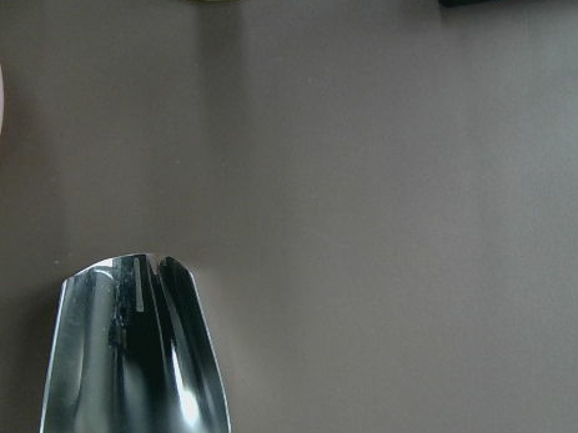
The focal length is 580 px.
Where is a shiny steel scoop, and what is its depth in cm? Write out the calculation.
Pixel: (135, 431)
Edges: (43, 398), (227, 418)
Size in the image = sqrt((227 - 43)^2 + (418 - 398)^2) = 185 px
Actual size ≈ 9.7 cm
Depth = focal length * actual size / size in the image = 580 * 9.7 / 185 = 30.4 cm
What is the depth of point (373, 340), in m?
0.34
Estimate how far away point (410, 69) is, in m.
0.34
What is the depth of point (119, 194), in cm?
33.0
